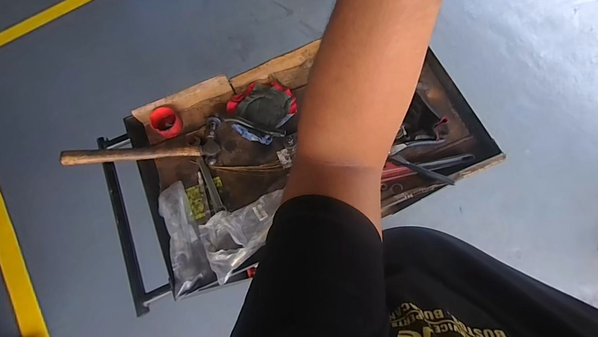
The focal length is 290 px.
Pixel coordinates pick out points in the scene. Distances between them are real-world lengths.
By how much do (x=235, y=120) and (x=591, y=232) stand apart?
192.8 centimetres

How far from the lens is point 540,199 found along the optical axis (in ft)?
5.122

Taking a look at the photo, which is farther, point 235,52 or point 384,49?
point 235,52

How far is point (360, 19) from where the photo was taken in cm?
20.1

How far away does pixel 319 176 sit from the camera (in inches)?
9.53

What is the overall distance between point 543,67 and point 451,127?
154.7 cm

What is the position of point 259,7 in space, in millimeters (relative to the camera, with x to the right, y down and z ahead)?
(-267, -1087, 1971)

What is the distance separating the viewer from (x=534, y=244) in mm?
1511

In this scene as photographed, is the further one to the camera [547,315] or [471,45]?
[471,45]

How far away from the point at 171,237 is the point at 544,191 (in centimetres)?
185.5

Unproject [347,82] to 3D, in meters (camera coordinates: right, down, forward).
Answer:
(0.037, -0.065, 0.220)

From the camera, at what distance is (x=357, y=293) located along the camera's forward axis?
0.197 m

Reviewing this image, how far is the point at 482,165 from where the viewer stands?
67.7cm

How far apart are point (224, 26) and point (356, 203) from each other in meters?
2.080

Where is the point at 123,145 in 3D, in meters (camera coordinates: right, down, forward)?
(-0.460, -0.059, 0.763)

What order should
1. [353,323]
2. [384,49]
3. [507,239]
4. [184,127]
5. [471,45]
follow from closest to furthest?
[353,323], [384,49], [184,127], [507,239], [471,45]

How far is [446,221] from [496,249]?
28.1cm

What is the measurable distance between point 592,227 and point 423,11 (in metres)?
2.027

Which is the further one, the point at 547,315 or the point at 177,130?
the point at 177,130

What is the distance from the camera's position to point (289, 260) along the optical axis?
0.218m

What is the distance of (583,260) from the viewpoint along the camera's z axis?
4.967 ft

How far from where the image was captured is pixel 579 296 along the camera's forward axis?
150.9 cm

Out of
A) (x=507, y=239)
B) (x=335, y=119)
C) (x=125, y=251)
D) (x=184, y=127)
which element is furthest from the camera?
(x=507, y=239)
